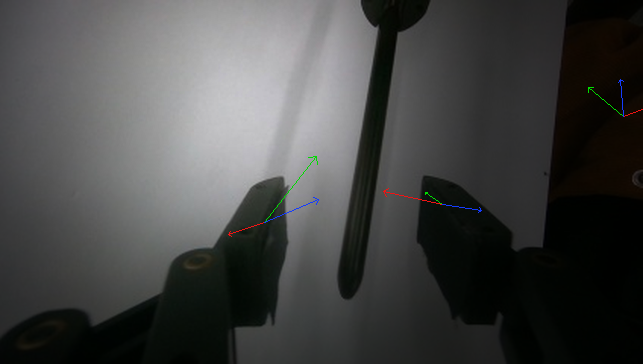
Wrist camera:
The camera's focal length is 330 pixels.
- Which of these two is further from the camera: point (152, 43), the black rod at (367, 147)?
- Point (152, 43).
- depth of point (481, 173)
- 0.166 m.
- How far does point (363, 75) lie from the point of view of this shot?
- 0.175 m.
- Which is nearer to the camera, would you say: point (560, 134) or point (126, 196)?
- Point (126, 196).
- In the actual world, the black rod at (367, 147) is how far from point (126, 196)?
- 0.117 m.
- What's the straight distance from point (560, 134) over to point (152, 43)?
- 0.270 m.
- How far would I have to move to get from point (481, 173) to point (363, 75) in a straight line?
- 0.080 m.
